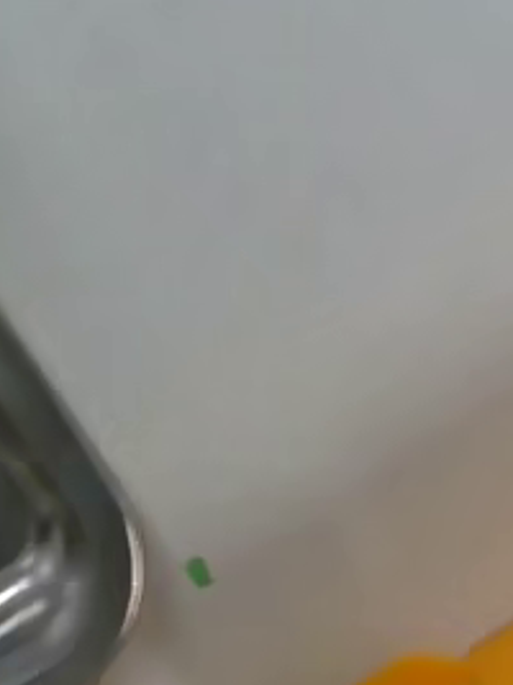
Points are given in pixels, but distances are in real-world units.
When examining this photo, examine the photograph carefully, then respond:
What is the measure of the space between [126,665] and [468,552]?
0.309 ft

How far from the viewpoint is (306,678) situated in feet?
0.891

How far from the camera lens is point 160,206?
25.6 cm

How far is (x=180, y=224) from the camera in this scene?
0.841 ft

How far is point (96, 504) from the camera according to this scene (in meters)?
0.237

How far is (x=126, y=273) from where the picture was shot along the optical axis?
257 millimetres

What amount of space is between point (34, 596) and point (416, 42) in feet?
0.564

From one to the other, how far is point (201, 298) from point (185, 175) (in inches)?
1.24

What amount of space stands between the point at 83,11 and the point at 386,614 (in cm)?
17.4

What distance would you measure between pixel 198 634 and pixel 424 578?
61mm

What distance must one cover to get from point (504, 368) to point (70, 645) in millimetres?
127

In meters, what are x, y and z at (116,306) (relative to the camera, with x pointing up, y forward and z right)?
(0.009, 0.258, -0.036)

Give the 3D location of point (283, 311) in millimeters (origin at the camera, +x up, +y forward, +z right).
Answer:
(8, 260, 7)

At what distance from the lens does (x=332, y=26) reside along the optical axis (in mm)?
251

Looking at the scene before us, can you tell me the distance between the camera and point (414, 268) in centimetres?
25.9

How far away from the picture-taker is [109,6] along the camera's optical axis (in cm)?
24.9

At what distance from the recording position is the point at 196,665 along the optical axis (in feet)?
0.887

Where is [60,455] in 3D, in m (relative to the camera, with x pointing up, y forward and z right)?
(-0.026, 0.236, -0.045)
